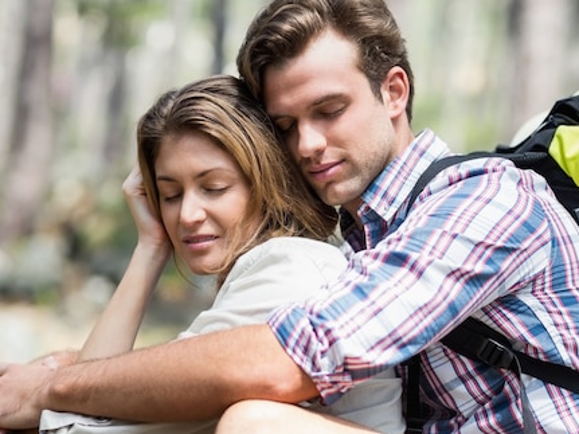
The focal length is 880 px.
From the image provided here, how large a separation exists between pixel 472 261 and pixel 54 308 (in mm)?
9067

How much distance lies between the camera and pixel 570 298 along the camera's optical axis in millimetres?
2064

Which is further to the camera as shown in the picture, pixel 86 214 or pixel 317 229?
pixel 86 214

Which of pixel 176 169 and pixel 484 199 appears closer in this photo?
pixel 484 199

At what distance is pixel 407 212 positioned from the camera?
7.16ft

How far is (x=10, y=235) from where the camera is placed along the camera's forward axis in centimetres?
1153

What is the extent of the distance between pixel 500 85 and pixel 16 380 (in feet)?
106

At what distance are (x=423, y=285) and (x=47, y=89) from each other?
1079 cm

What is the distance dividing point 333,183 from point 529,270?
24.4 inches

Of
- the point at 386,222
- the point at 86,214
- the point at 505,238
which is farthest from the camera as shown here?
the point at 86,214

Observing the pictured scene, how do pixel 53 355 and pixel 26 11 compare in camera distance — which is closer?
pixel 53 355

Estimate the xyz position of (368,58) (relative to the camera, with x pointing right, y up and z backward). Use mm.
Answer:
(224, 447, -2474)

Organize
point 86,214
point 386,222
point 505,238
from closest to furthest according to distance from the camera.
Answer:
point 505,238 < point 386,222 < point 86,214

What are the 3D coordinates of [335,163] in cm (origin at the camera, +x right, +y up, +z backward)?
(12, 15, -238)

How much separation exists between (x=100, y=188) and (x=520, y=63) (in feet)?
20.2

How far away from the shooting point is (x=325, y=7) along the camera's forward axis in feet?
7.97

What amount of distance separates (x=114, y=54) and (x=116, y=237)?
303 inches

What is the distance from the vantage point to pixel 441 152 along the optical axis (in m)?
2.35

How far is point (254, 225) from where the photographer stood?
2411mm

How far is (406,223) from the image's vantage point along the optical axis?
1.97 metres

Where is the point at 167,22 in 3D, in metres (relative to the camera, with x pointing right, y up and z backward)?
(-2.69, 4.30, -19.57)

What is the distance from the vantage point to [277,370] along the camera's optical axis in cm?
181

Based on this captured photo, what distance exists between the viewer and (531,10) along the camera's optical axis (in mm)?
9083
